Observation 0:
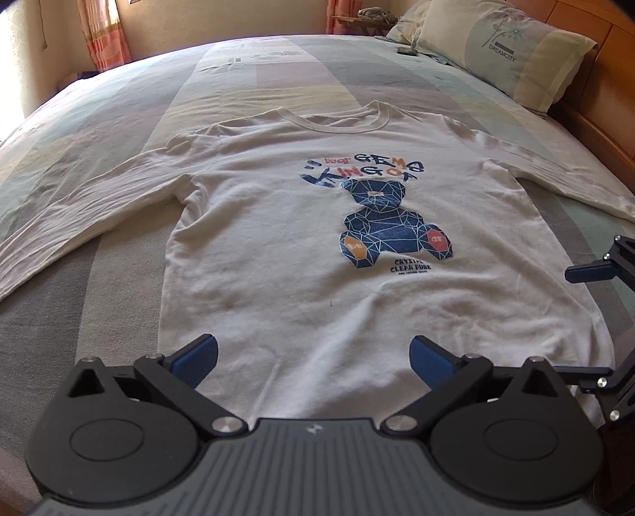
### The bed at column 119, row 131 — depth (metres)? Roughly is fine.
0.40 meters

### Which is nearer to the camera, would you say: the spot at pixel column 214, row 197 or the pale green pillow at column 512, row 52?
The spot at pixel column 214, row 197

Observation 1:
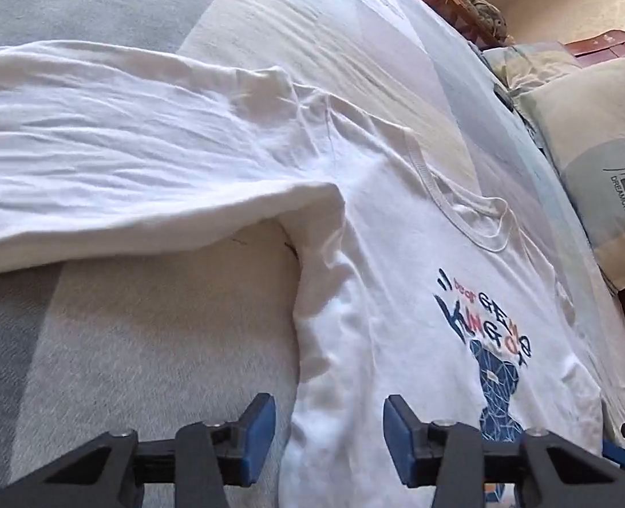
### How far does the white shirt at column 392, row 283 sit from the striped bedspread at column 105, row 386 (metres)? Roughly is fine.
0.18 meters

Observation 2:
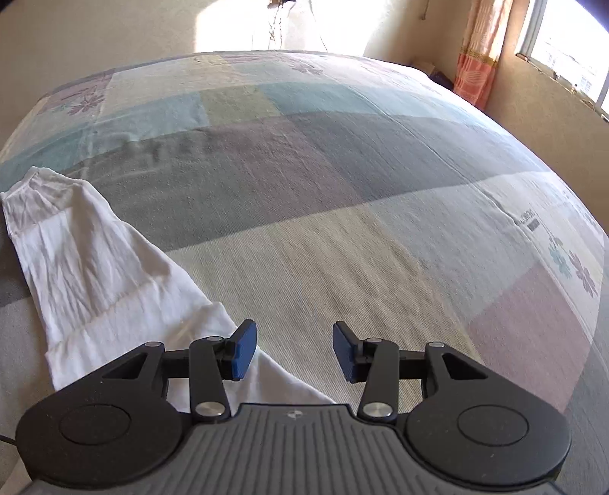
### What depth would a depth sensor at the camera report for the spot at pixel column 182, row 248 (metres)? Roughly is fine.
0.24 meters

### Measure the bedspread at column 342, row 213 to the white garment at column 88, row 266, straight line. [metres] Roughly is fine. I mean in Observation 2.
0.26 meters

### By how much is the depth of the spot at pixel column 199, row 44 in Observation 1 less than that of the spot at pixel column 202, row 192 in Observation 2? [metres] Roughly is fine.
0.04 meters

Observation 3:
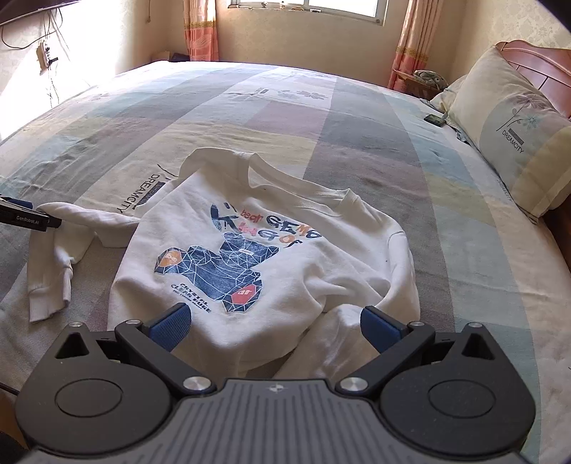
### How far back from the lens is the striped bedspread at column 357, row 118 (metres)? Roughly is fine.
0.67 meters

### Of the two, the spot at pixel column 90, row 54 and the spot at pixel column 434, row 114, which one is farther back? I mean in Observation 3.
The spot at pixel column 90, row 54

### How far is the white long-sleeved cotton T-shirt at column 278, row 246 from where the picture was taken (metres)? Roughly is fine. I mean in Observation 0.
0.24 meters

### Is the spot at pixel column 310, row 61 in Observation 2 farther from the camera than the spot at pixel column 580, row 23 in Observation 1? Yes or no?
No

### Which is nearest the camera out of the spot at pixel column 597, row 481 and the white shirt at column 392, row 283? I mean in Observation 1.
The spot at pixel column 597, row 481

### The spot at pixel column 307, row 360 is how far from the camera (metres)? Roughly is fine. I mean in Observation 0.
0.18 meters

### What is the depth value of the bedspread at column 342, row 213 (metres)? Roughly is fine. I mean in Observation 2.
0.30 meters

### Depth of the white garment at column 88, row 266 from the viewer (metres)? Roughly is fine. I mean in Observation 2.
0.21 meters

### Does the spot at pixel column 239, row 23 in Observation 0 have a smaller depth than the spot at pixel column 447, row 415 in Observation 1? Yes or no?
No

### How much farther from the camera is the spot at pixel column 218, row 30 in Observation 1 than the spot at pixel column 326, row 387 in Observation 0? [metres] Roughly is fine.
0.11 meters

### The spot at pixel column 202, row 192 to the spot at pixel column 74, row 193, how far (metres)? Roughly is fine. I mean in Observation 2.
0.18 meters

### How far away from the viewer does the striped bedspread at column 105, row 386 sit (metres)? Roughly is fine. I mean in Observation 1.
0.12 meters

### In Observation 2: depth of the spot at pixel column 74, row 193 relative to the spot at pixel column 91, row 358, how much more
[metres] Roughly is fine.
0.13 meters

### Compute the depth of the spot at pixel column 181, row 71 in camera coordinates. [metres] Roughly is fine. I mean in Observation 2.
0.59 meters

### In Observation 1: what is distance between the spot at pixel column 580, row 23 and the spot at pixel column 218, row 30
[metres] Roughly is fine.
2.09 meters

